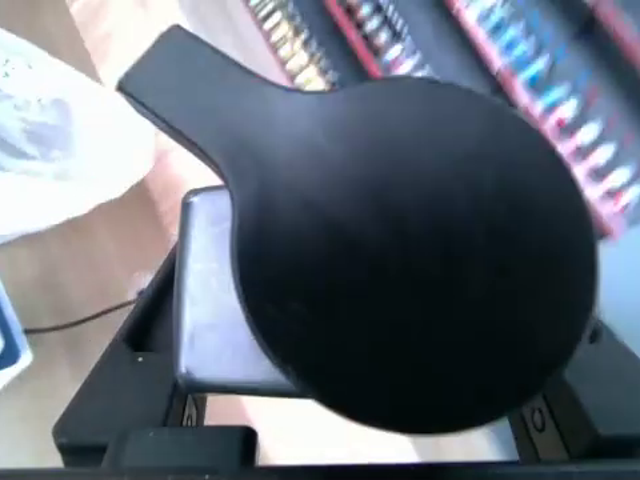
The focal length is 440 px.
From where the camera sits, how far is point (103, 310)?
46.7 centimetres

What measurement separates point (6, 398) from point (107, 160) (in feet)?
0.990

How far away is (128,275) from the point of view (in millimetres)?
517

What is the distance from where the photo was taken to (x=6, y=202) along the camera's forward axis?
0.417m

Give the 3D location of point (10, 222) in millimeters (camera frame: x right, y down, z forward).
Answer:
(-320, -19, 432)

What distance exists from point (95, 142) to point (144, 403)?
55.6 cm

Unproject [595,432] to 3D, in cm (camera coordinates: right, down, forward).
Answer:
(4.4, 3.1, 7.0)

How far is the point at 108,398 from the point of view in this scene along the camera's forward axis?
0.236ft

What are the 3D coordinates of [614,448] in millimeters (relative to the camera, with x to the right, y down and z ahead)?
(47, 33, 70)

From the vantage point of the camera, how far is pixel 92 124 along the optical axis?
535mm

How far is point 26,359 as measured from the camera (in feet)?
1.245

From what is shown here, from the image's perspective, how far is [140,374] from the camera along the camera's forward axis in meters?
0.076

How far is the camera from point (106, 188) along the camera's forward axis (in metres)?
0.516

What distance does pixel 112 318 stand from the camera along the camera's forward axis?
47.4 cm

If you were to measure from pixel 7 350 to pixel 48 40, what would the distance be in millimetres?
444
